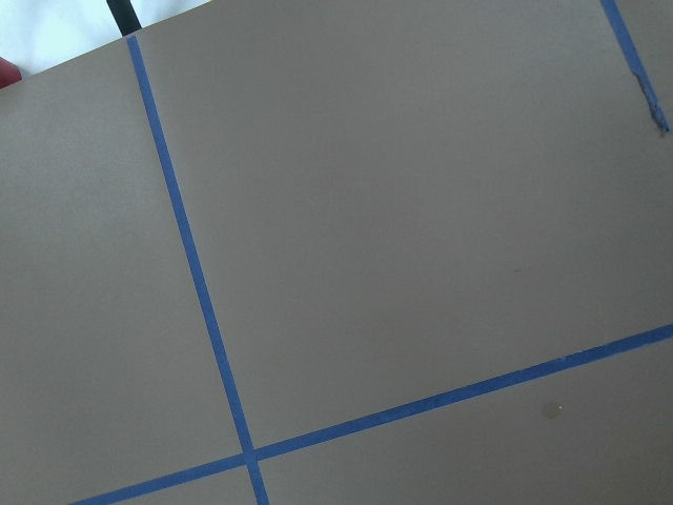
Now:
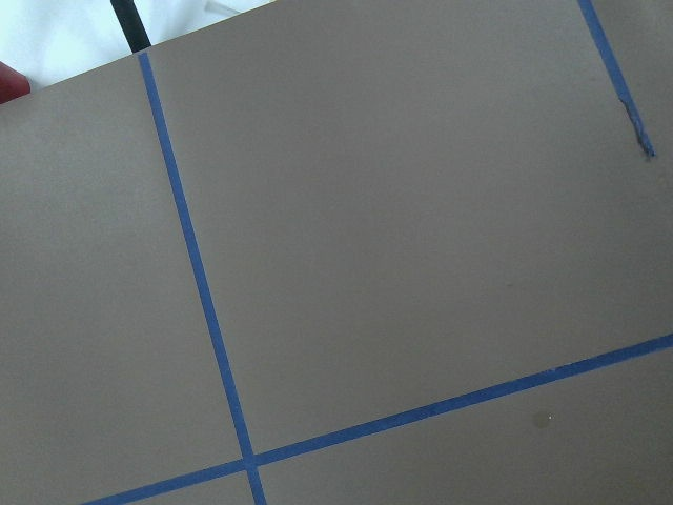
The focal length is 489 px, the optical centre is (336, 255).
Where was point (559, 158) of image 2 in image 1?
[568, 136]
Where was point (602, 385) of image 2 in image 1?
[614, 374]
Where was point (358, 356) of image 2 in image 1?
[359, 346]
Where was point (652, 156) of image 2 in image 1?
[667, 131]
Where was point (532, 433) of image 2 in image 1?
[542, 425]
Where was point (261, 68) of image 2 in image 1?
[254, 49]
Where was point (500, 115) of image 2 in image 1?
[504, 92]
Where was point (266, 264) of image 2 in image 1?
[263, 253]
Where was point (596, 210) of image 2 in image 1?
[608, 191]
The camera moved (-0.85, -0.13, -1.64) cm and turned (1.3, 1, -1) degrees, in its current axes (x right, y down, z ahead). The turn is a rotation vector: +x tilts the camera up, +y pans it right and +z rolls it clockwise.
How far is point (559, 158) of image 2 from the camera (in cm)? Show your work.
Match in image 1: (568, 136)
Lens distortion: small
With the camera's turn undone = (568, 136) rotated by (-1.3, -1, 1) degrees = (558, 153)
Parallax in y = 153 - 158 = -5 px, too small to triangulate
Depth ≈ 42.1 cm
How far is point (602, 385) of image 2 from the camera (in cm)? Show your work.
Match in image 1: (614, 374)
Lens distortion: small
With the camera's turn undone = (614, 374) rotated by (-1.3, -1, 1) degrees = (602, 389)
Parallax in y = 389 - 385 = 4 px, too small to triangulate
Depth ≈ 39.9 cm
